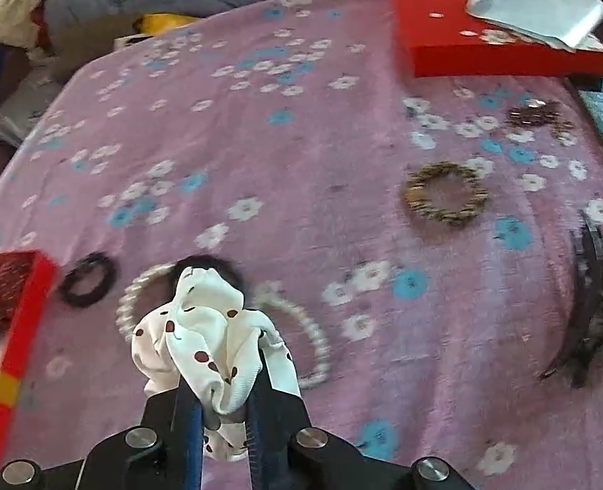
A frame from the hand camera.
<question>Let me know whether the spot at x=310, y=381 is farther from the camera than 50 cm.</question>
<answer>no</answer>
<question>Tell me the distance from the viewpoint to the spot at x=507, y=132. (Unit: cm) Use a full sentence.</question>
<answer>From the lens, the spot at x=507, y=132 is about 30.5 cm away.</answer>
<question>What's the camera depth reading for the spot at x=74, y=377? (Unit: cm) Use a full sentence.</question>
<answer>From the viewpoint of this photo, the spot at x=74, y=377 is 26.1 cm away.</answer>
